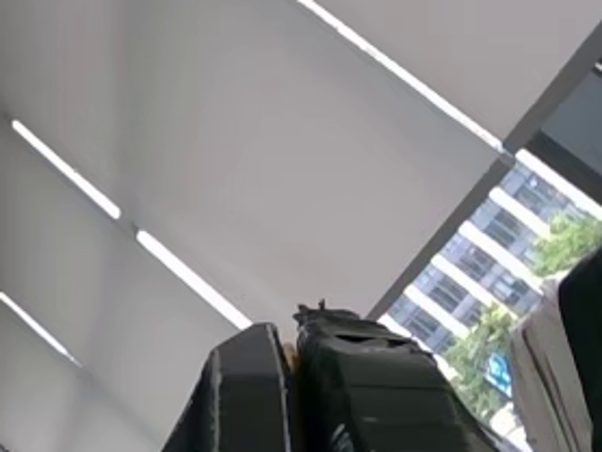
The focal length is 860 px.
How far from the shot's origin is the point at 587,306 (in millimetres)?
1095

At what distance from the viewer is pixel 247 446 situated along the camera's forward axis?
0.07 metres

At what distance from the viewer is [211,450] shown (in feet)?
0.22

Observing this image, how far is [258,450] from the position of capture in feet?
0.22

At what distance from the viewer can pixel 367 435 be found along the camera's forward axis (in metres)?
0.07

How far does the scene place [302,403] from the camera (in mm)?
79

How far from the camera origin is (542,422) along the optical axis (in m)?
1.19

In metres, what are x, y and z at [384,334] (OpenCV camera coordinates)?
(0.008, 0.011, 0.089)

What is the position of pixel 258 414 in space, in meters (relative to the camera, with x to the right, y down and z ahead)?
(-0.004, 0.016, 0.072)

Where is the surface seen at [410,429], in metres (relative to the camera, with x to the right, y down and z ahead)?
(0.008, 0.016, 0.069)

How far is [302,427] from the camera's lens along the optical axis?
7.5 centimetres

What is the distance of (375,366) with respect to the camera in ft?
0.25
